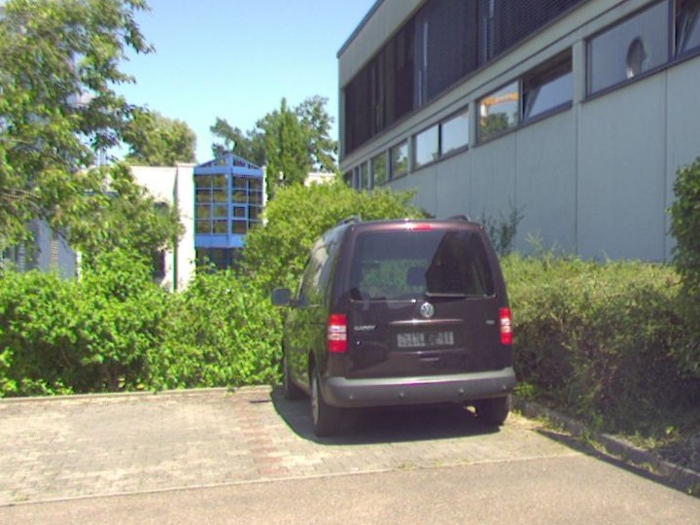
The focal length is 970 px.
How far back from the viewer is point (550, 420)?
28.2 feet

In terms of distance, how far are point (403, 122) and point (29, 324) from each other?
17.6 meters

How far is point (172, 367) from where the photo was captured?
12060 millimetres

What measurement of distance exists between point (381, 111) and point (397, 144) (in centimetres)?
307

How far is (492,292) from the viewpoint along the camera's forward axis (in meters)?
8.11

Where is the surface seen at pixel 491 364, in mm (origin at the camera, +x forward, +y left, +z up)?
(7974, -1186, -819)

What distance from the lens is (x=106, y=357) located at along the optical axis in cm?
1163

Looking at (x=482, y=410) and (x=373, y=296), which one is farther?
(x=482, y=410)

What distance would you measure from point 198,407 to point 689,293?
574 centimetres

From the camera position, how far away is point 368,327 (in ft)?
25.8

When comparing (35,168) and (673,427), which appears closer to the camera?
(673,427)

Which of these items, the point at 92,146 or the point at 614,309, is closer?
the point at 614,309

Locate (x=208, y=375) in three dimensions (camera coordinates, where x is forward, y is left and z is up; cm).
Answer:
(1189, 163, -131)

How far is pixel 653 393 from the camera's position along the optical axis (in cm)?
763

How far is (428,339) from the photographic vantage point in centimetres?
800

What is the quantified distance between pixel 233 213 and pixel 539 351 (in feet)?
166

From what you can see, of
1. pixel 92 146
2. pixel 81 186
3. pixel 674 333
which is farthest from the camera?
pixel 92 146

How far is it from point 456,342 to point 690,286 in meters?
2.29

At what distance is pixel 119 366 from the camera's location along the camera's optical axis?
11.7m

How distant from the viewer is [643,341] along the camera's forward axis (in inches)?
303

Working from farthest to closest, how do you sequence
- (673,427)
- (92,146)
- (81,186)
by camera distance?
(92,146), (81,186), (673,427)

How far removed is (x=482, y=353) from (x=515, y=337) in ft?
1.05

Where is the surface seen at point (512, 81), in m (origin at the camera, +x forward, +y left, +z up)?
(17.83, -3.03, 3.28)
